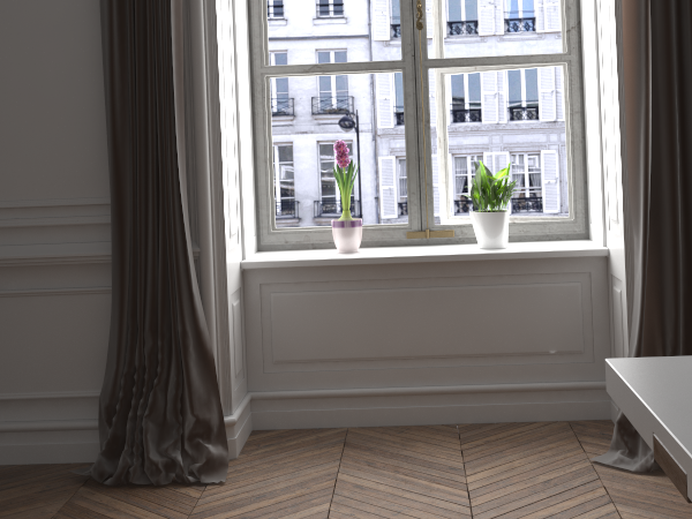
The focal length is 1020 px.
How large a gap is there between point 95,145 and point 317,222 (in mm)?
3587

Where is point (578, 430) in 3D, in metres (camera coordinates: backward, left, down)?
(-4.04, -0.90, 0.66)

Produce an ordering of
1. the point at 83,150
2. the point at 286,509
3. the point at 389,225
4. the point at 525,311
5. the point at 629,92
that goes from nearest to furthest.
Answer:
the point at 286,509 → the point at 629,92 → the point at 83,150 → the point at 525,311 → the point at 389,225

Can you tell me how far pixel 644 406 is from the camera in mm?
1534

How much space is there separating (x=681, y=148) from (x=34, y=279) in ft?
8.01

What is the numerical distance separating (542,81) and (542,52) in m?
0.21

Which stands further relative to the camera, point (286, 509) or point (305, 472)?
point (305, 472)

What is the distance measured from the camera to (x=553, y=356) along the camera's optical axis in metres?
4.18

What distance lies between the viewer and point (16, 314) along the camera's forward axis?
3926mm

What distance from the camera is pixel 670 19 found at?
350 cm

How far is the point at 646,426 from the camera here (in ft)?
5.01

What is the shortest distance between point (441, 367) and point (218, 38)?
62.6 inches

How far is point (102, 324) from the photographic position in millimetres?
3911

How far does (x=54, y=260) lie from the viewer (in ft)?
12.6

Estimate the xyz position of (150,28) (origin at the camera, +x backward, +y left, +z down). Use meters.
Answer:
(-3.68, 0.72, -0.84)

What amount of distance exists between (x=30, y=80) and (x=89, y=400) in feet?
4.03

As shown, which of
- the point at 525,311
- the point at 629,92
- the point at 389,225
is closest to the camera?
the point at 629,92

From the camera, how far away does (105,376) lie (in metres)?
3.86

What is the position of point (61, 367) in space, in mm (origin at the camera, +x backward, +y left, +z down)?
(-3941, 1067, 398)

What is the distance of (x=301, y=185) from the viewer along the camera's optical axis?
7.31 metres

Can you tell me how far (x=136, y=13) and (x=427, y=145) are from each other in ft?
4.59

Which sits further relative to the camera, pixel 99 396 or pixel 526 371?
pixel 526 371

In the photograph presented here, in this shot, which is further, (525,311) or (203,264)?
(525,311)
